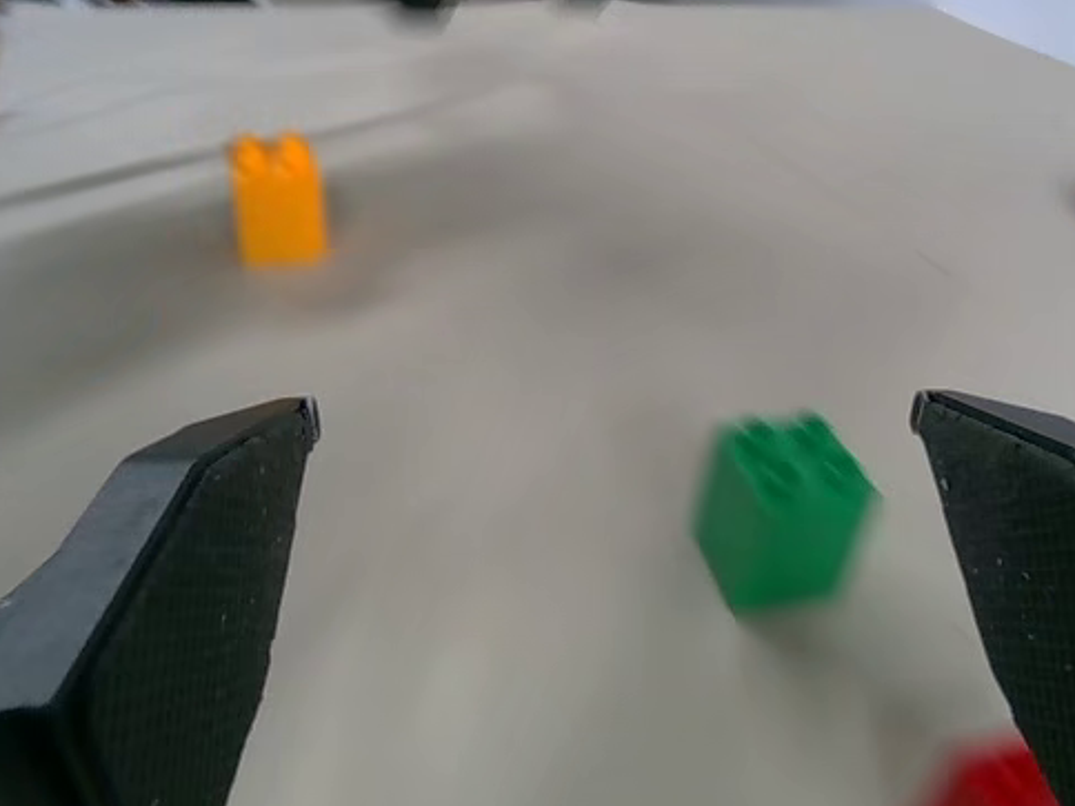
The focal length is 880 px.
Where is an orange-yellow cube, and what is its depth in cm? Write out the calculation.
Pixel: (278, 212)
Endpoints: (272, 144), (285, 266)
Apparent size = √((285 - 272)² + (266 - 144)²) = 123 px
Real size ≈ 4.3 cm
Depth = focal length × real size / apparent size = 880 × 4.3 / 123 = 30.8 cm
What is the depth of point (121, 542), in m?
0.07
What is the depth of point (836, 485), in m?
0.20
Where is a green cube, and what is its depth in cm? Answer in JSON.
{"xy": [787, 498], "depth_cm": 19.6}
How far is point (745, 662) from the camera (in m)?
0.21
